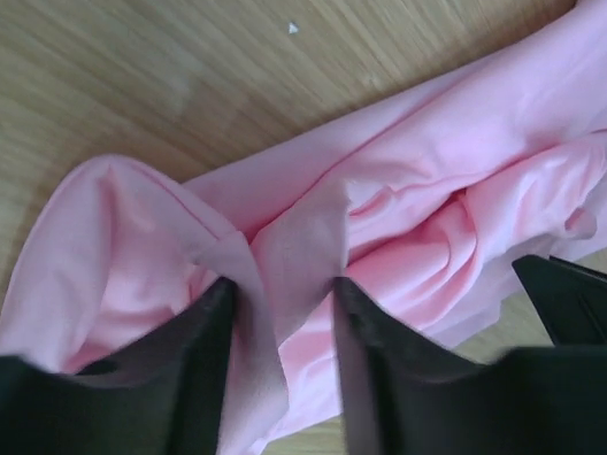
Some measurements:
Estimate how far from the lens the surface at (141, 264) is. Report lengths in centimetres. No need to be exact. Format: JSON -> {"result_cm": 15}
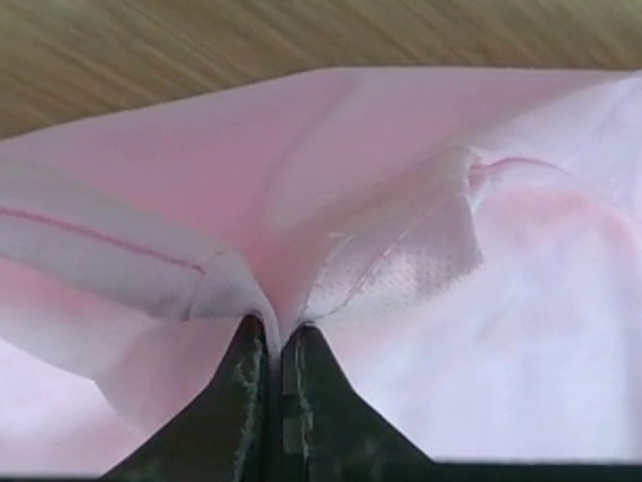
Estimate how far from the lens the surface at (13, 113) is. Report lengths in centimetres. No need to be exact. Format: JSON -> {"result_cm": 22}
